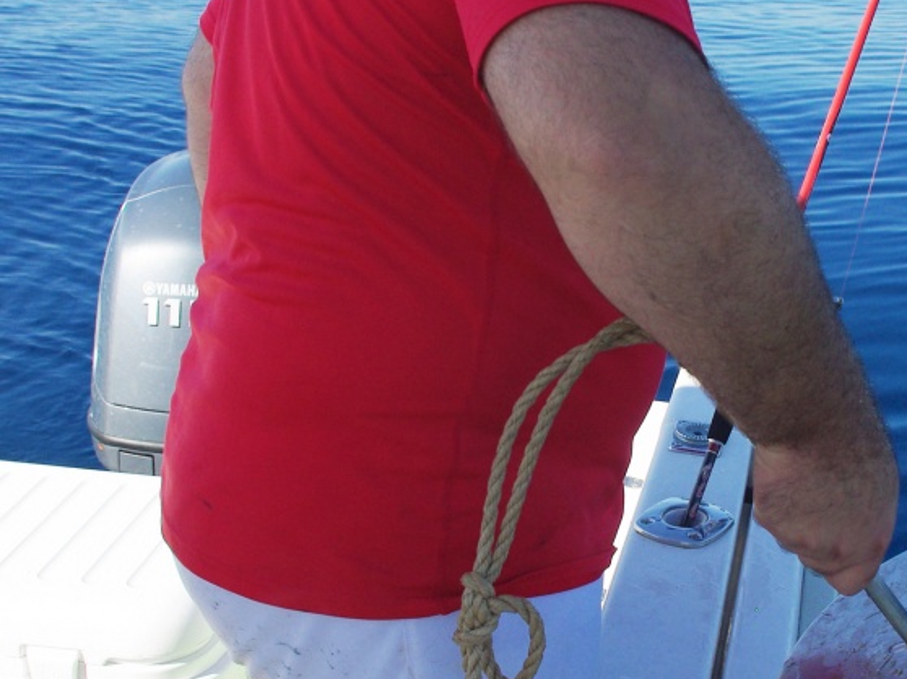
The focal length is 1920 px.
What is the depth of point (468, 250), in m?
1.962
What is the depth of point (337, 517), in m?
2.044
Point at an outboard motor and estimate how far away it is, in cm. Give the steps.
Position in the image: (143, 314)
Edge pixels: (121, 470), (169, 155)
Size in the image = √((169 - 121)² + (470 - 155)²) = 319 px
Real size ≈ 58.0 cm
Depth = focal length × real size / size in the image = 1920 × 58.0 / 319 = 349.1 cm
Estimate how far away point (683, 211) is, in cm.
173.3
